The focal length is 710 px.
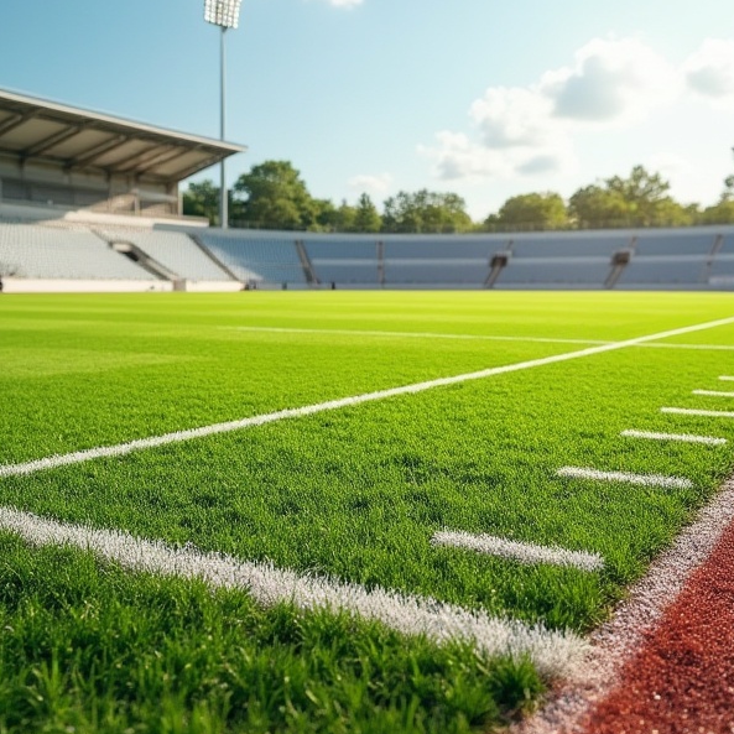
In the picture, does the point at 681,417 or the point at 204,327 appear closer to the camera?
the point at 681,417

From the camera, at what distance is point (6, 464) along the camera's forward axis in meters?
3.80

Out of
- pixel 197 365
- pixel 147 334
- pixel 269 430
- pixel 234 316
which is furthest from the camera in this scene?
pixel 234 316

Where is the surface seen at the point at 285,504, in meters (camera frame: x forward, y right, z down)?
(3.16, -0.35, 0.57)

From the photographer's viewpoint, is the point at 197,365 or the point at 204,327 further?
the point at 204,327

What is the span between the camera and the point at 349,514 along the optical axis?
3.02 m

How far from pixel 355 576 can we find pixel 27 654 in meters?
0.95

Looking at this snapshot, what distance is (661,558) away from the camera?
2.60 m

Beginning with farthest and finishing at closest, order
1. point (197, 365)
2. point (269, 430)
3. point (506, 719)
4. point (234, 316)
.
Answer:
point (234, 316)
point (197, 365)
point (269, 430)
point (506, 719)

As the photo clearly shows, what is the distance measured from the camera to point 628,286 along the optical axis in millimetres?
55642

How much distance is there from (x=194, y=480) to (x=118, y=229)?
172 feet

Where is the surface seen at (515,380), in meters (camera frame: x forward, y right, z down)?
(6.60, 1.39, 0.10)

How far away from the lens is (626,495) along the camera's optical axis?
3225 millimetres

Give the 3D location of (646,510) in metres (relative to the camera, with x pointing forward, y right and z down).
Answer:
(3.04, 1.18, 0.59)

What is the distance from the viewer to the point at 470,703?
5.58 feet

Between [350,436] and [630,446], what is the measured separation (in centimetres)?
164

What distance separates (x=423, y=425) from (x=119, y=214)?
52.9m

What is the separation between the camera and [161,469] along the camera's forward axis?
12.2 ft

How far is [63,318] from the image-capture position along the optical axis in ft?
51.7

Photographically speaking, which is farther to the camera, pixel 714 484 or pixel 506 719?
pixel 714 484

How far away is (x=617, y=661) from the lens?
1.94 metres

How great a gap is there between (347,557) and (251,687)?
2.58ft

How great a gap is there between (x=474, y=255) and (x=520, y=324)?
53.8 m
